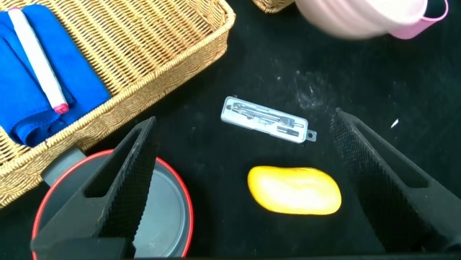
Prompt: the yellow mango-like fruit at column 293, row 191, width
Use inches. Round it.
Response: 2 inches

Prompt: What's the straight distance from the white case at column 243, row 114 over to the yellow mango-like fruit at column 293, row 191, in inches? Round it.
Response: 5 inches

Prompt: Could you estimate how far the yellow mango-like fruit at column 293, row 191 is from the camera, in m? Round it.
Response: 0.28 meters

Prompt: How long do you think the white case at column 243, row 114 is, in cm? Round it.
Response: 15 centimeters

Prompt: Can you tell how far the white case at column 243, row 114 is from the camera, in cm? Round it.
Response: 33 centimeters

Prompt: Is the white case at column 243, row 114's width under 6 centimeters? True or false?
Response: true

